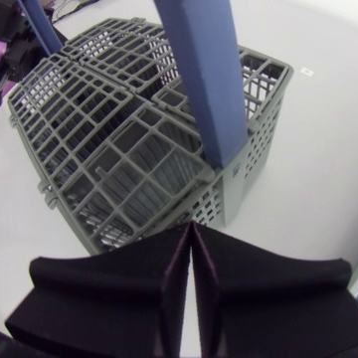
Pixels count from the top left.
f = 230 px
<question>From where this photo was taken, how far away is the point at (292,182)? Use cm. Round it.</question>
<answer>Roughly 20 centimetres.</answer>
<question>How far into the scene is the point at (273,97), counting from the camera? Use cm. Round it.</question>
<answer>12 centimetres from the camera.</answer>
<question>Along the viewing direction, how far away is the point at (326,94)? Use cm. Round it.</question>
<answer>24 centimetres or so.</answer>
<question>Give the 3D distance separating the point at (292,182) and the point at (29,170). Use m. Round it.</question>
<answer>~0.35 metres</answer>
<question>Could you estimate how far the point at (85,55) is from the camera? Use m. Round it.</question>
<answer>The depth is 0.16 metres.</answer>
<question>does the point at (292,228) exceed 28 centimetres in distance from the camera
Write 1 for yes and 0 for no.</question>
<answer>0</answer>
